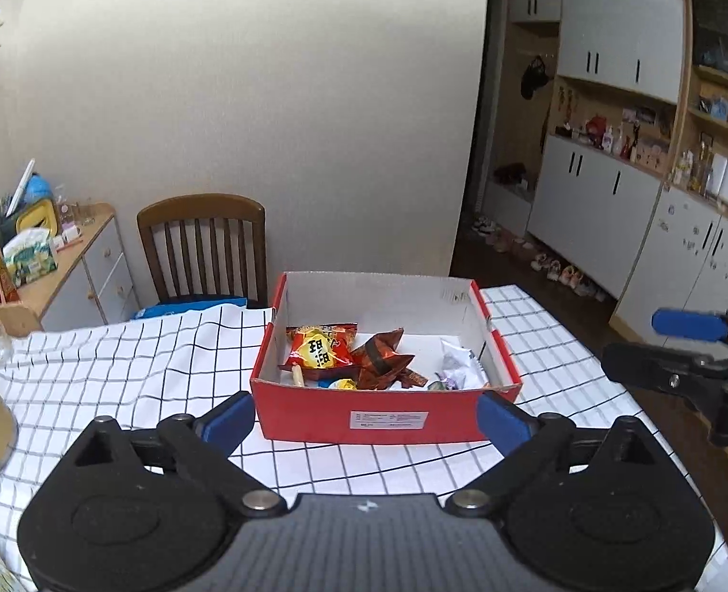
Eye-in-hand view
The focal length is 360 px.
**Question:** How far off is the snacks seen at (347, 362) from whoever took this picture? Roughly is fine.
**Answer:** Around 45 cm.

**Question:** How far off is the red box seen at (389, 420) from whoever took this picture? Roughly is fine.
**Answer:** Around 36 cm.

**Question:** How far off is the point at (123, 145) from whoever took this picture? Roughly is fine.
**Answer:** Around 86 cm.

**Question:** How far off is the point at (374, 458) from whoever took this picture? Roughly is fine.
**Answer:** Around 38 cm.

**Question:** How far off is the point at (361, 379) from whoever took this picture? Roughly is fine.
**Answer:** Around 43 cm.

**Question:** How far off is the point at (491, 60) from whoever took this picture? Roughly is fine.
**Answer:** Around 241 cm.

